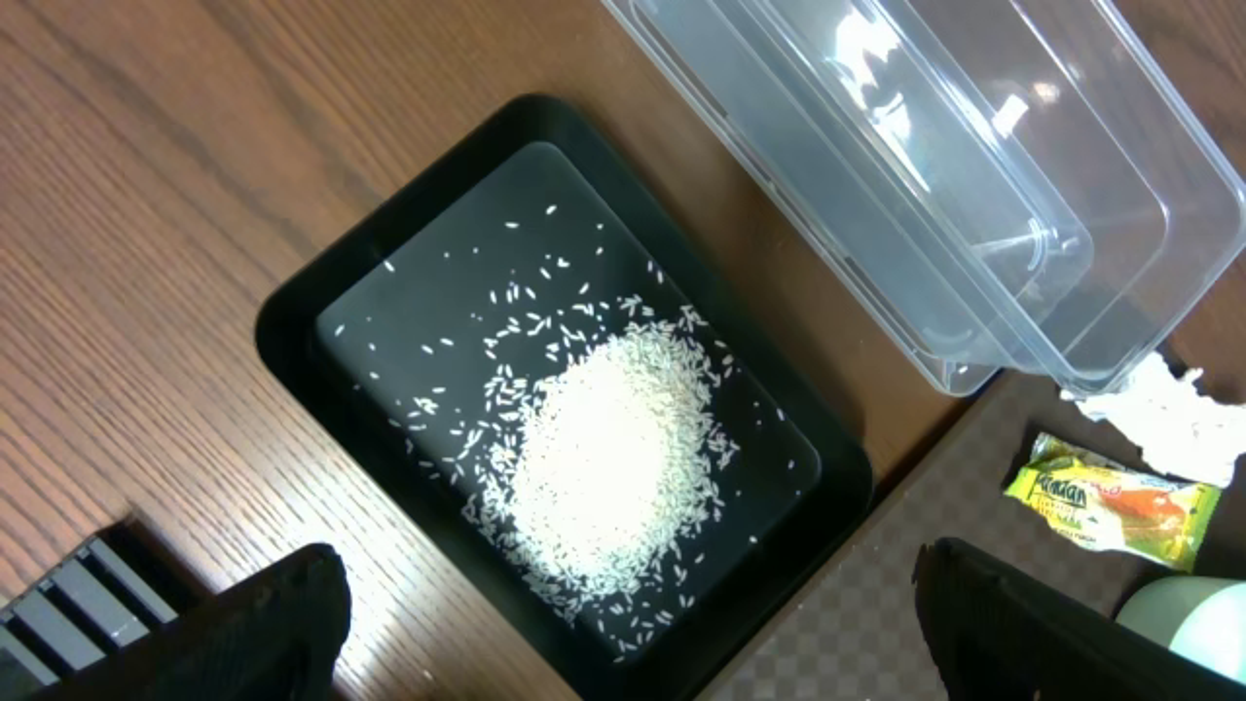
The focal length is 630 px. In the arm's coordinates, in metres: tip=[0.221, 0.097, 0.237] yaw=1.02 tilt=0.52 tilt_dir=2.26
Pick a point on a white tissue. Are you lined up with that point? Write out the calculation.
White tissue: pixel (1188, 429)
Going straight down, the gripper lands at: (541, 429)
Offset right in the image ≈ 0.392 m
Offset up in the image ≈ -0.001 m
Image right, in the arm's axes = (cos(yaw), sin(yaw)) = (cos(1.02), sin(1.02)) = (0.523, 0.852)
Image up, in the arm's axes = (-sin(yaw), cos(yaw)) = (-0.852, 0.523)
Move = offset right × image right + offset up × image up = 0.392 × (0.523, 0.852) + (-0.001) × (-0.852, 0.523) = (0.206, 0.333) m
New position = tip + move = (0.221, 0.097) + (0.206, 0.333) = (0.427, 0.430) m
Length of the move = √(0.206² + 0.333²) = 0.392 m
Lined up (within 0.02 m)? 0.392 ≥ 0.02, so no
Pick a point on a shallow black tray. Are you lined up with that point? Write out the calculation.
Shallow black tray: pixel (392, 293)
Going straight down, the gripper lands at: (541, 429)
Offset right in the image ≈ -0.078 m
Offset up in the image ≈ 0.071 m
Image right, in the arm's axes = (cos(yaw), sin(yaw)) = (cos(1.02), sin(1.02)) = (0.523, 0.852)
Image up, in the arm's axes = (-sin(yaw), cos(yaw)) = (-0.852, 0.523)
Move = offset right × image right + offset up × image up = -0.078 × (0.523, 0.852) + 0.071 × (-0.852, 0.523) = (-0.101, -0.029) m
New position = tip + move = (0.221, 0.097) + (-0.101, -0.029) = (0.120, 0.068) m
Length of the move = √((-0.101)² + (-0.029)²) = 0.105 m
Lined up (within 0.02 m)? 0.105 ≥ 0.02, so no
